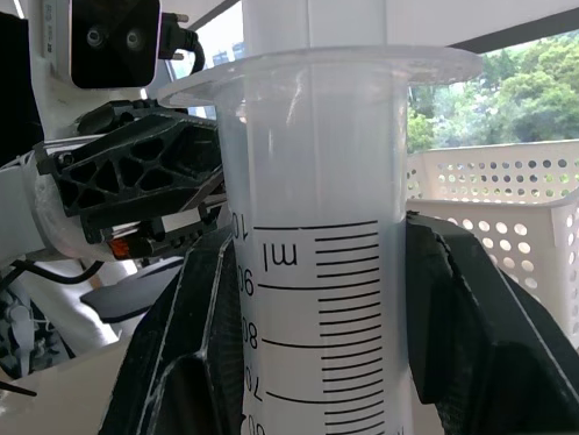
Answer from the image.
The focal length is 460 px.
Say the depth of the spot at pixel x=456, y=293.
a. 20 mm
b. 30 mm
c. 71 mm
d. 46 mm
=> c. 71 mm
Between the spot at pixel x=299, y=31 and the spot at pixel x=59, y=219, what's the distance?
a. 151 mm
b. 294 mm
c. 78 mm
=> a. 151 mm
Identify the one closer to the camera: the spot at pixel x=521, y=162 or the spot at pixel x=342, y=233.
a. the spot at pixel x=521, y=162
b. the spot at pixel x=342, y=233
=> b. the spot at pixel x=342, y=233
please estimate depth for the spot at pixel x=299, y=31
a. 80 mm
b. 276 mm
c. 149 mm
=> a. 80 mm
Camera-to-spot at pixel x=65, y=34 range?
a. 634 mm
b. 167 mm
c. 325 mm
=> b. 167 mm
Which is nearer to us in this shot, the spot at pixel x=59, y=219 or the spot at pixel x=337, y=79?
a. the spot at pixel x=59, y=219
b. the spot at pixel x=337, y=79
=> b. the spot at pixel x=337, y=79
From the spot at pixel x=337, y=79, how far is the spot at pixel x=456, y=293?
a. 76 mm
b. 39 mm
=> b. 39 mm
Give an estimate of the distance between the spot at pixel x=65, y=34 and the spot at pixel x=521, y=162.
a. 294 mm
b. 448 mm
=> b. 448 mm
